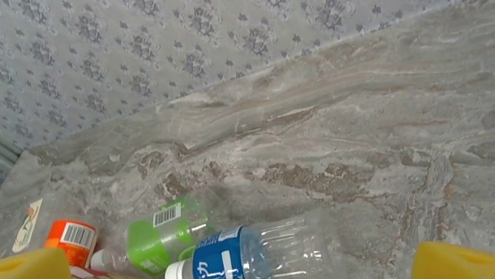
[request] For the TCP to reach the blue-labelled bottle at (245, 265), what translation is needed in the TCP frame?
[reply] 0.2 in to the right, 5.7 in down and 5.3 in forward, gripper frame.
